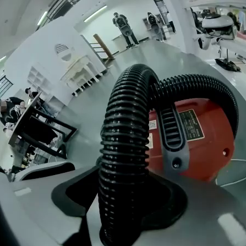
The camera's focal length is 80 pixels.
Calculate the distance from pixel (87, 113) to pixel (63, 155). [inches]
roughly 29.7 inches

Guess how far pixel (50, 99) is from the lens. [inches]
roughly 94.2 inches

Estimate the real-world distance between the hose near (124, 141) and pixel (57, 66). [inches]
roughly 126.5 inches

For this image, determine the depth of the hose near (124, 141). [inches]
roughly 2.6 inches

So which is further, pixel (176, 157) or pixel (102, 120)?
pixel (102, 120)

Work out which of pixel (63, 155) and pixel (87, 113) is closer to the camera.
pixel (63, 155)

